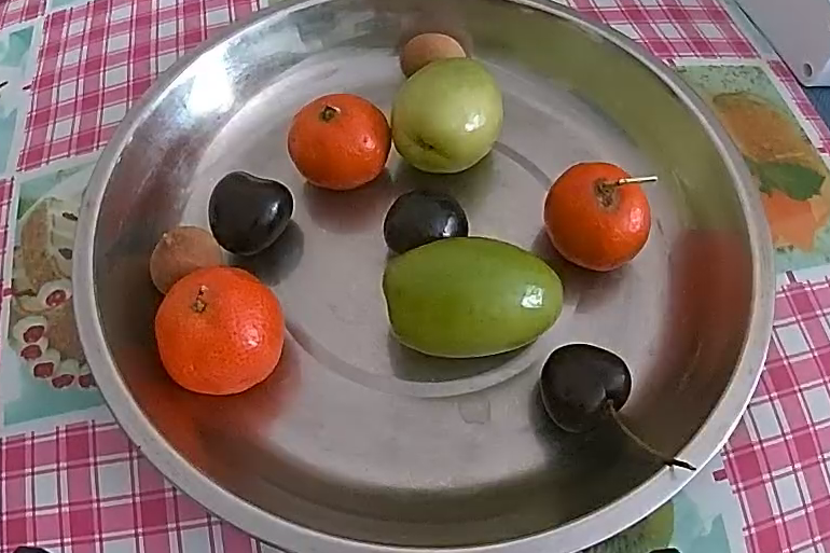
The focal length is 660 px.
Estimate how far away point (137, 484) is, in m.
0.21
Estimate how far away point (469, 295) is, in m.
0.19
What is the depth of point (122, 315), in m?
0.21
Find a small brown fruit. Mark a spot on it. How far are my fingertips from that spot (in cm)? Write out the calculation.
Where the fingertips would meet: pixel (348, 546), depth: about 12.9 cm
Small brown fruit: pixel (187, 249), depth: about 21.8 cm
Ahead = object depth - fingertip depth = 21.8 - 12.9 = 8.9 cm
Right of the fingertips: about -5.4 cm
Down from the fingertips: about -7.5 cm
Total distance = sqrt(ahead^2 + right^2 + down^2) = sqrt(8.9^2 + (-5.4)^2 + (-7.5)^2) = 12.8 cm
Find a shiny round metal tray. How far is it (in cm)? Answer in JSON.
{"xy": [378, 458], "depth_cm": 20.3}
